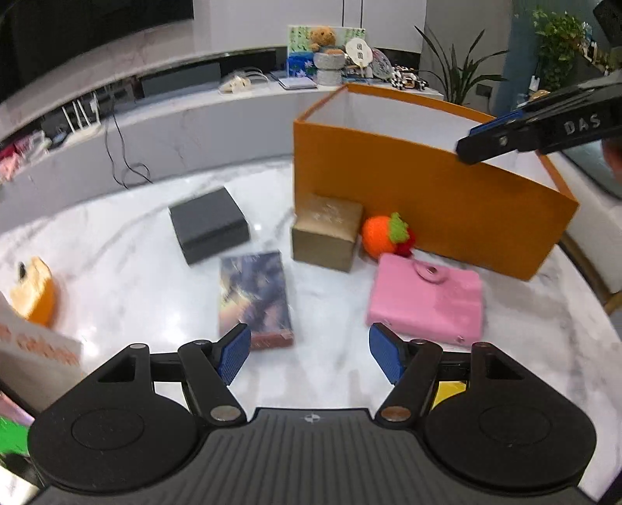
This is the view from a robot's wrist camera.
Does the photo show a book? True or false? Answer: True
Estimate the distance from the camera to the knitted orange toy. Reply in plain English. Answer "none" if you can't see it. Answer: Roughly 0.260m from the viewpoint.
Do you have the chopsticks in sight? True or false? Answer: False
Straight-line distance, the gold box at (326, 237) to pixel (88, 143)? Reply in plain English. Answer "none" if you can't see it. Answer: Best guess: 1.254m.
